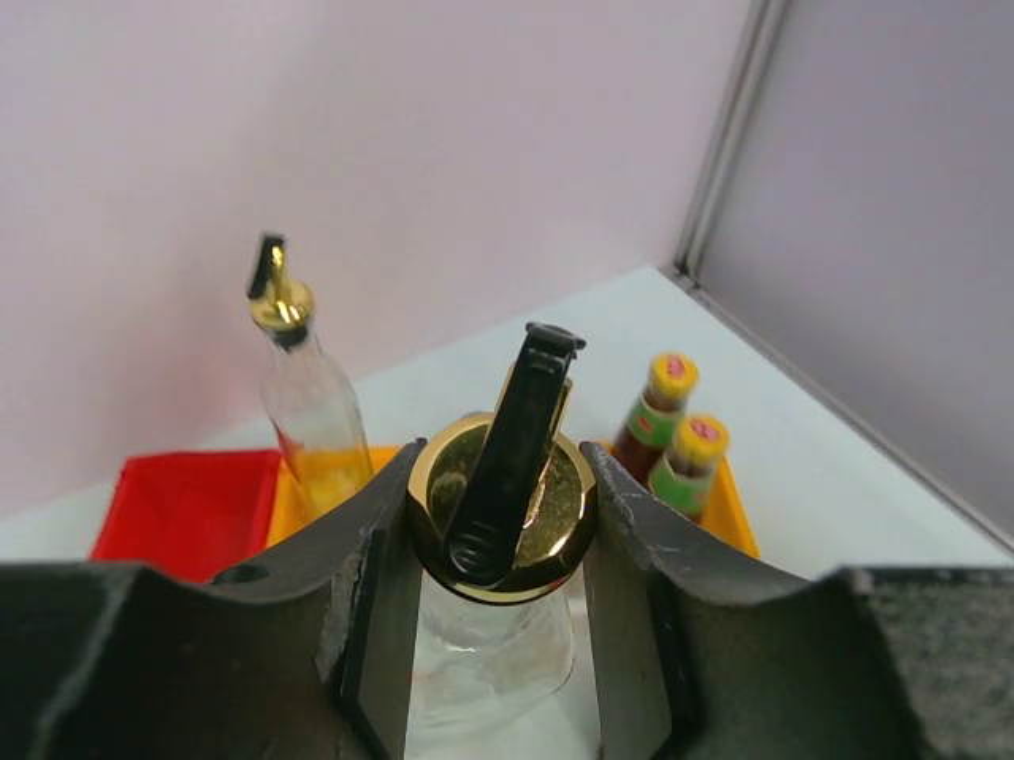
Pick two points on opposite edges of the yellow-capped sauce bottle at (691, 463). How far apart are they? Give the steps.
Real size ≈ 3.4 cm
Opposite edges: (666, 452), (715, 474)
Size in the image = √((715 − 666)² + (474 − 452)²) = 54 px
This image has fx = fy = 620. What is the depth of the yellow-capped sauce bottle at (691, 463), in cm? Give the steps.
Distance = focal length × real size ÷ size in the image = 620 × 3.4 ÷ 54 = 39.0 cm
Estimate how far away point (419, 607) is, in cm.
12.6
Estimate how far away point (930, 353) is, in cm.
63.2
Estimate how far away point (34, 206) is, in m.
0.388
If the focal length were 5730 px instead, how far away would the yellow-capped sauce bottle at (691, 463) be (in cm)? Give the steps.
Distance = focal length × real size ÷ size in the image = 5730 × 3.4 ÷ 54 = 360.8 cm
